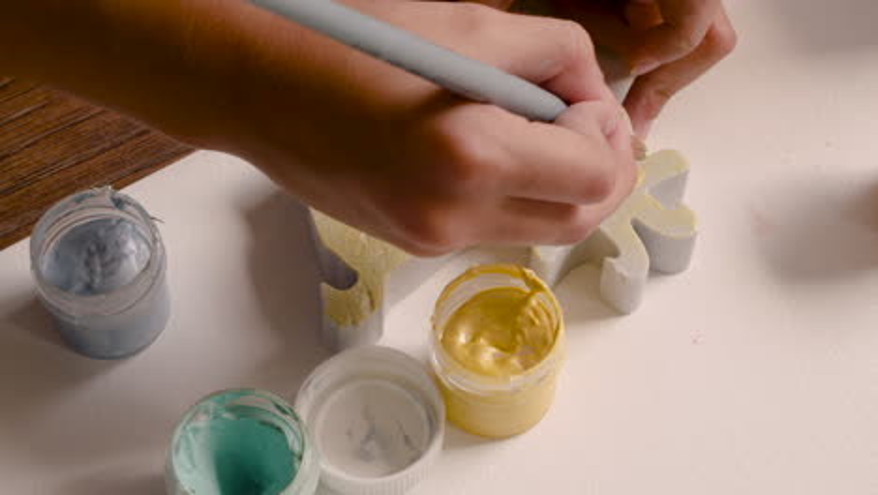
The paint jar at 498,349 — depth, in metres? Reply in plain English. The distance between the lens and the paint jar at 498,349 is 0.462 metres.
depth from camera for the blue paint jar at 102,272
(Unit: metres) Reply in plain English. Along the camera's viewing axis, the blue paint jar at 102,272 is 0.467 metres out.
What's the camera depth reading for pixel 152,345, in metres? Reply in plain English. The photo places pixel 152,345 at a depth of 0.471 metres.
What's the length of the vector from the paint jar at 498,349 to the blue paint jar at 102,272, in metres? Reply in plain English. The real-world distance between the paint jar at 498,349 and the blue paint jar at 102,272 is approximately 0.103 metres.
